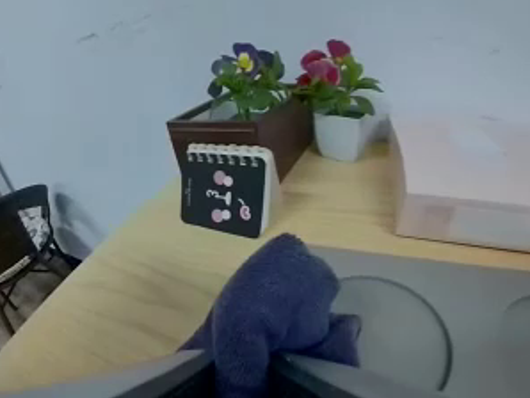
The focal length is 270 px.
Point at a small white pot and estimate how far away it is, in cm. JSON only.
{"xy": [340, 137], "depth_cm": 34.3}
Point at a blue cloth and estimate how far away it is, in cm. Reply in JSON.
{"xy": [273, 308], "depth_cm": 10.0}
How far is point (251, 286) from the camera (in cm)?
10.3
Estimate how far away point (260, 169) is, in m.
0.251
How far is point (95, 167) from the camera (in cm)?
74.9
